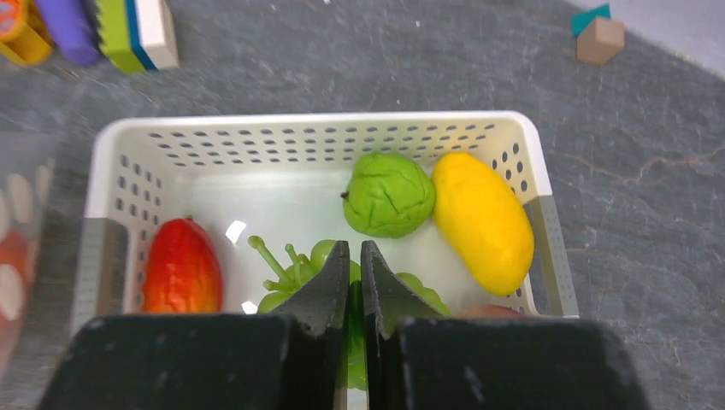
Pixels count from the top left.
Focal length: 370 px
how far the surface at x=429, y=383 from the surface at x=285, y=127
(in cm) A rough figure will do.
~24 cm
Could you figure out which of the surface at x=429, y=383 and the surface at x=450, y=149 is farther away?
the surface at x=450, y=149
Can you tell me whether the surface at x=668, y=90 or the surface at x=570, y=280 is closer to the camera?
the surface at x=570, y=280
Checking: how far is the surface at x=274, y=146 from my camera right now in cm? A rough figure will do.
~28 cm
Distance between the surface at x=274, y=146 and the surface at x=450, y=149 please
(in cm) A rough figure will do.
~14 cm
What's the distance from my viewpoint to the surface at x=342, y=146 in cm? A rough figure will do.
~29 cm
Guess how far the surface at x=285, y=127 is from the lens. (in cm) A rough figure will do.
~25 cm
